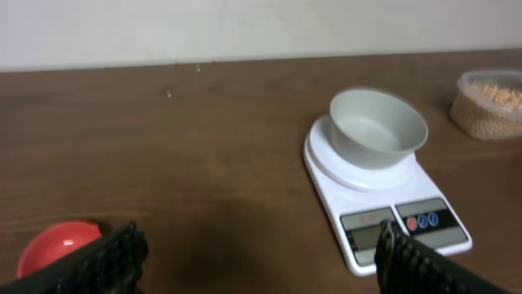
the scale at <394, 193> depth estimate: 32 centimetres
required lateral move for the bowl at <68, 236>: left
the scale at <394, 193> offset left or right: right by 16 centimetres
the bowl at <68, 236> z distance from camera: 26 centimetres
